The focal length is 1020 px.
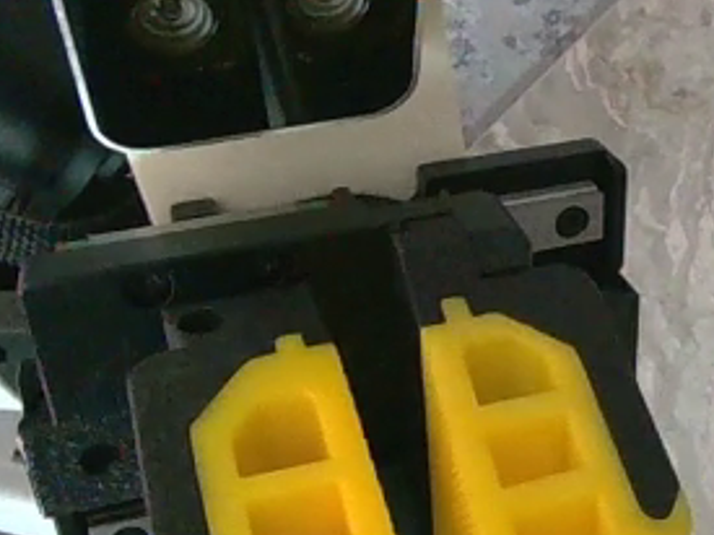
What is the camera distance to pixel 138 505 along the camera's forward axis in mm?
171

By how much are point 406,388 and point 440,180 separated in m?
0.035

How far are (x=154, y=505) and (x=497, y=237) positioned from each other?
0.060 metres

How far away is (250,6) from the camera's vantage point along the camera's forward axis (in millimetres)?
129

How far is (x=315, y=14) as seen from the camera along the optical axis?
0.133 meters

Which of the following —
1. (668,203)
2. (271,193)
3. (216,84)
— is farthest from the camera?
(668,203)

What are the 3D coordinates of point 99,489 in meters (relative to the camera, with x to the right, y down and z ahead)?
(-0.040, 0.035, 0.166)

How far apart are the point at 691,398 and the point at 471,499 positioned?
366mm

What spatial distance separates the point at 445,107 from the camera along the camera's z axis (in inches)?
6.43

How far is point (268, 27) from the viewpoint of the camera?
0.437 ft

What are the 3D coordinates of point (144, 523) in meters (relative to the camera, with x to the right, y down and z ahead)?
(-0.034, 0.042, 0.173)

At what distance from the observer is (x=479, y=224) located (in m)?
0.150

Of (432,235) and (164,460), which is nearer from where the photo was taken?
(164,460)

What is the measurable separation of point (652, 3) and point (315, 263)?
20.36 inches

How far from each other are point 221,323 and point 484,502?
0.160 feet

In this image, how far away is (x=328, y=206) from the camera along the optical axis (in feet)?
0.519

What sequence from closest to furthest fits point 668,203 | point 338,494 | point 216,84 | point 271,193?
point 338,494 → point 216,84 → point 271,193 → point 668,203

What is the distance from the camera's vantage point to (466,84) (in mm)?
734

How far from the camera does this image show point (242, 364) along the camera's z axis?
5.27 inches

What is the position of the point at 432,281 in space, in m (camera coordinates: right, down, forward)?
(0.011, 0.002, 0.142)

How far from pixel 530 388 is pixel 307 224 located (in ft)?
0.138

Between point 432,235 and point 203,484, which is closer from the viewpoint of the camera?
point 203,484

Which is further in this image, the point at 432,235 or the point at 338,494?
the point at 432,235
